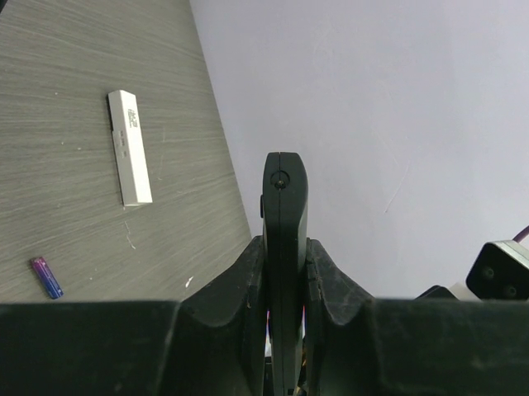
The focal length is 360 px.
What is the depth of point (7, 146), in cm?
33.3
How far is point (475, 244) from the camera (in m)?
0.761
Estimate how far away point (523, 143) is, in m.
0.709
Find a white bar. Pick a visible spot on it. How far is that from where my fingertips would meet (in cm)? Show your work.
Where the fingertips would meet: at (282, 242), depth ≈ 14.9 cm
White bar: at (130, 148), depth ≈ 46.1 cm
Ahead = object depth − fingertip depth = 46.1 − 14.9 = 31.2 cm
Right of the fingertips ≈ -20.4 cm
Down from the fingertips ≈ -8.4 cm
Distance = √(ahead² + right² + down²) = √(31.2² + (-20.4)² + (-8.4)²) = 38.2 cm
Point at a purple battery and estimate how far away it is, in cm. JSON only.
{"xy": [47, 278], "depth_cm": 33.9}
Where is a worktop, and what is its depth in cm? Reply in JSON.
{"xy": [23, 207], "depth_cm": 33.5}
